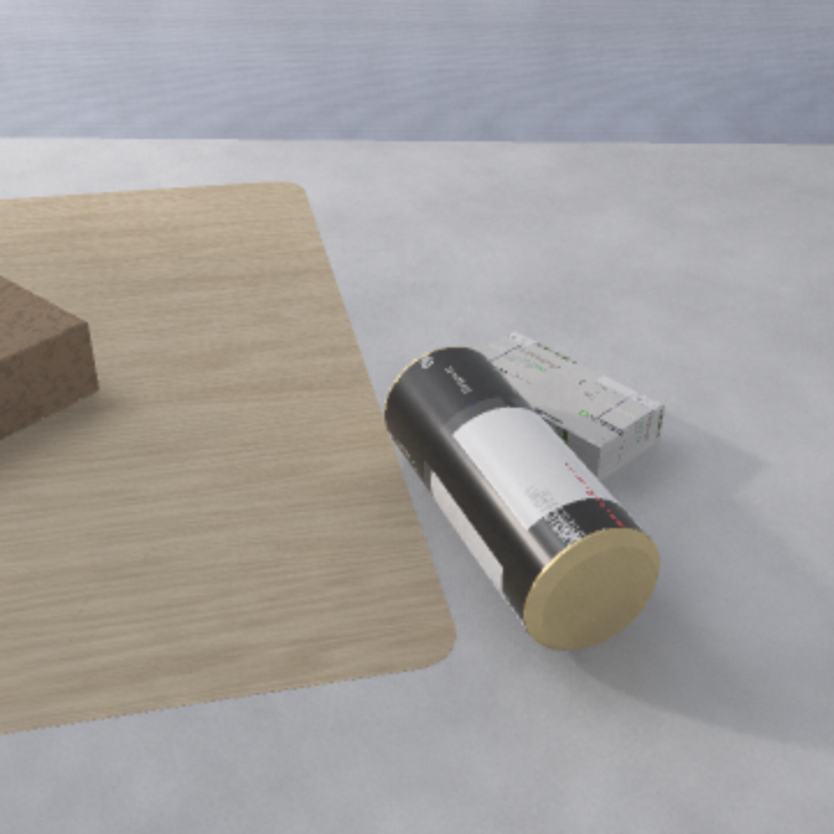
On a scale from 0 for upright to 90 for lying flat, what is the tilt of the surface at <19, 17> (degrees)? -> 0
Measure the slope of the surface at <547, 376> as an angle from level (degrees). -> 0
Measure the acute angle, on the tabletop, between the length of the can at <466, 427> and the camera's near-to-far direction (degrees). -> 24
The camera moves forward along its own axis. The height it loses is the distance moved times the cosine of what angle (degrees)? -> 55
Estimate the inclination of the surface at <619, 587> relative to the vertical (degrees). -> 0
